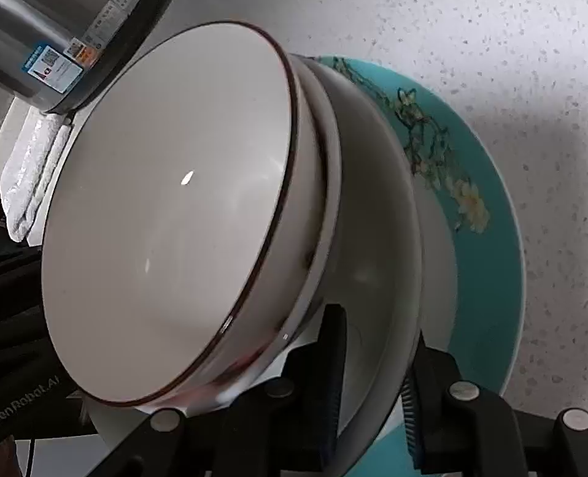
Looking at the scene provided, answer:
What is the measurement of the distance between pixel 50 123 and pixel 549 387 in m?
0.471

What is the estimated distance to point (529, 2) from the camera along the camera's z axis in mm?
143

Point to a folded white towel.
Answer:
[35, 166]

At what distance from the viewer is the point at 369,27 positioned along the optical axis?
189 millimetres

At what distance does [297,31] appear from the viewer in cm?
21.7

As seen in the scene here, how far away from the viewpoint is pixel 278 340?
0.261 feet

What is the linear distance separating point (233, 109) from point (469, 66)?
0.390ft

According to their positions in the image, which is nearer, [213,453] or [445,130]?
[213,453]

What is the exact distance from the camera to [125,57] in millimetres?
322

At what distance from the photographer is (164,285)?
0.138 m

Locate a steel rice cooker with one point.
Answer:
[60,0]

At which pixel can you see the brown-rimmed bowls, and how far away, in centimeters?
(170,240), 14.3 centimeters

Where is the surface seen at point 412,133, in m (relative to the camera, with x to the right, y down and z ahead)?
(0.041, -0.037, 0.125)

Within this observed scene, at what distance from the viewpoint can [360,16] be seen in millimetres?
195

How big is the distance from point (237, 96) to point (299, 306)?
6.9 cm

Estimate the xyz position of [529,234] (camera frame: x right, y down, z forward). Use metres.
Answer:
(0.093, -0.001, 0.128)

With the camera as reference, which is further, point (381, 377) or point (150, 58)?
point (150, 58)

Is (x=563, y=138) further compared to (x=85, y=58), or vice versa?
(x=85, y=58)

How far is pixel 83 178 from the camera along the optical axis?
0.403 ft

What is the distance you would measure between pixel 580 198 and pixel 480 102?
2.53 inches
